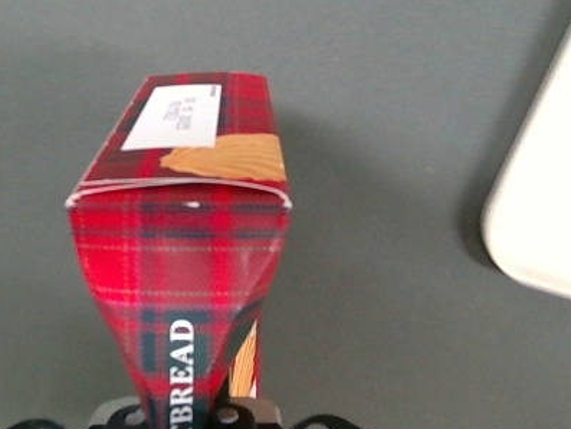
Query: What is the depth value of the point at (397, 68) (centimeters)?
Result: Its depth is about 27.0 cm.
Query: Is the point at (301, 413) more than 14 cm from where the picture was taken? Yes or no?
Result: Yes.
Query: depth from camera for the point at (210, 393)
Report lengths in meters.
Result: Approximately 0.110 m.
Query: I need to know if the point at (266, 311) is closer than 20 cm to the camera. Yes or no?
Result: No.
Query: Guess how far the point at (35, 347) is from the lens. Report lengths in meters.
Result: I'd estimate 0.313 m.
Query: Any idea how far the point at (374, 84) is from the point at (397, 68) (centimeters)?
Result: roughly 1.3 cm
